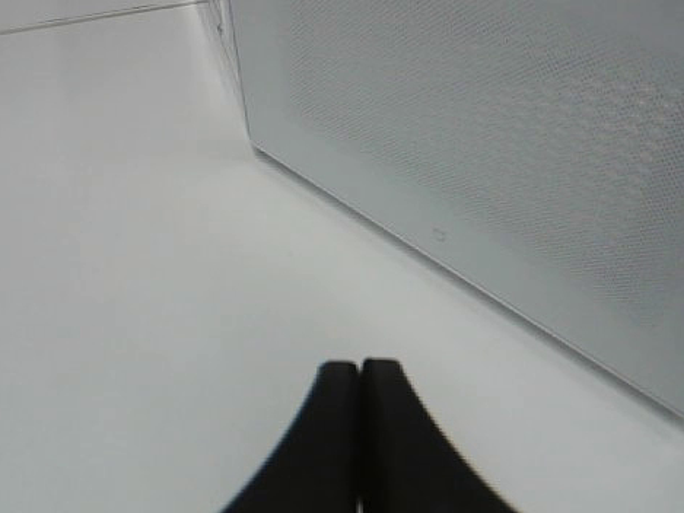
The camera is separated from the point at (78,287) by 46.9 cm.
From the look of it, the point at (384,178) is 45.5 cm from the camera.
From the lens, the point at (419,264) is about 47.2 cm away.
The point at (568,296) sits 39.6 cm from the camera.
The nearer to the camera, of the point at (559,3) and the point at (204,373), is the point at (559,3).
The z-distance from the camera to the point at (591,312) is 38.9 cm.
